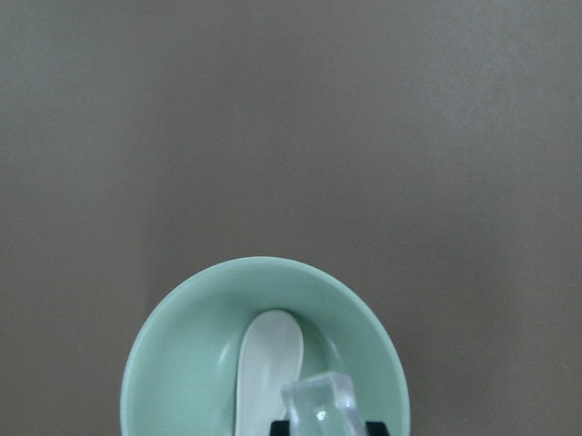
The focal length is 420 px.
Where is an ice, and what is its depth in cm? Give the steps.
Position in the image: (323, 406)
Edge pixels: (287, 414), (355, 402)
Span in the image = √((355 − 287)² + (414 − 402)²) = 69 px
Physical span ≈ 2.7 cm
Distance = focal length × physical span ÷ span in the image = 420 × 2.7 ÷ 69 = 16.4 cm
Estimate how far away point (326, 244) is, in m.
0.254
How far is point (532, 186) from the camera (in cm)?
23.9
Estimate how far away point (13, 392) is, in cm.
27.2
